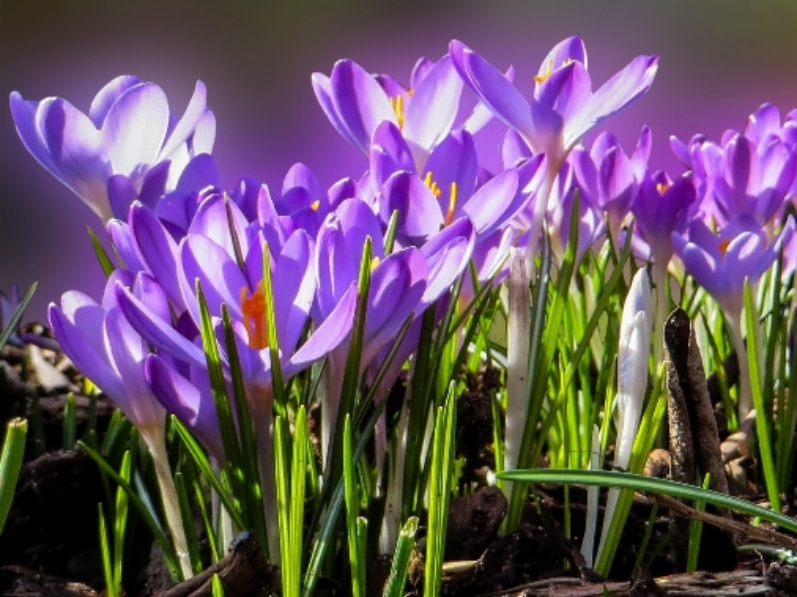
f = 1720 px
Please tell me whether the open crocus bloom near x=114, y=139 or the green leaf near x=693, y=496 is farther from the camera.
the open crocus bloom
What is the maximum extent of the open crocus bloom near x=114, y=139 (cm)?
4.4 centimeters
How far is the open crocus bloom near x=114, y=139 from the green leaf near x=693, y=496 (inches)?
6.3 inches
